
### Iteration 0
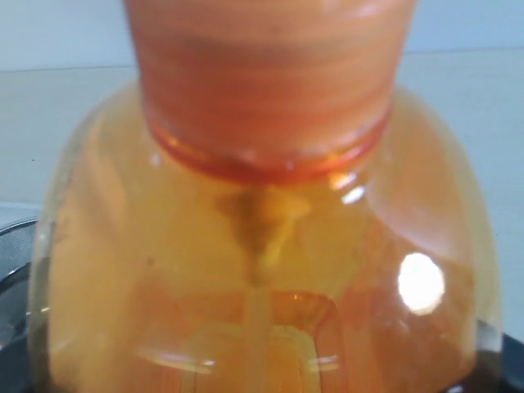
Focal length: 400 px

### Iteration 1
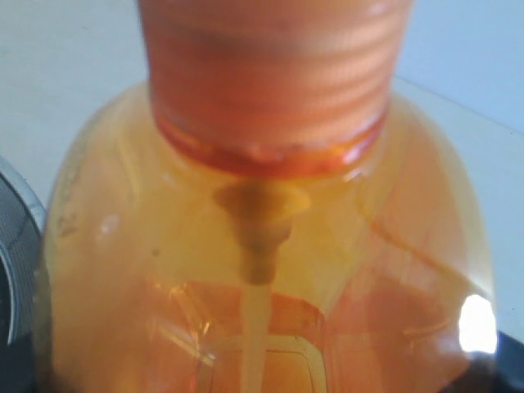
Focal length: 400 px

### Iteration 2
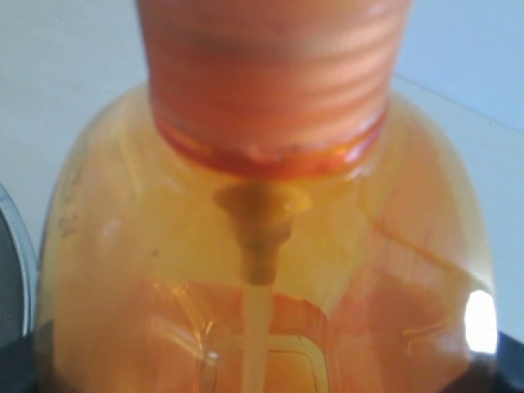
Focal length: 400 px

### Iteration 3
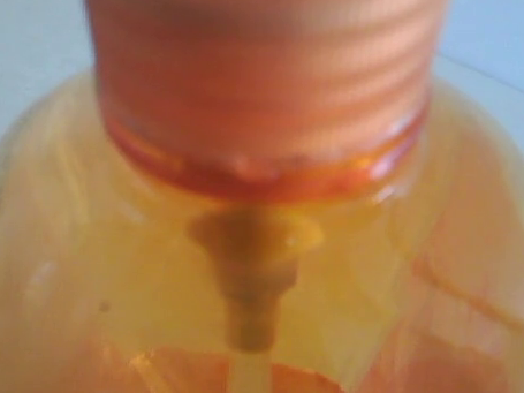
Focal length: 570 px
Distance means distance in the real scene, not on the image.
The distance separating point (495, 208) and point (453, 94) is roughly 13 centimetres.
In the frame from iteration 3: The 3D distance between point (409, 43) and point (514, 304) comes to 23 centimetres.
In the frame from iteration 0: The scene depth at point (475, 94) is 49 centimetres.
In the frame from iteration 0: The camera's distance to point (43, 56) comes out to 66 centimetres.
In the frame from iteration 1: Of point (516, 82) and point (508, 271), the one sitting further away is point (516, 82).
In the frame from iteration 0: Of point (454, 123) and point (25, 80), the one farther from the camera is point (25, 80).
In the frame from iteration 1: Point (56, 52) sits 34 centimetres from the camera.
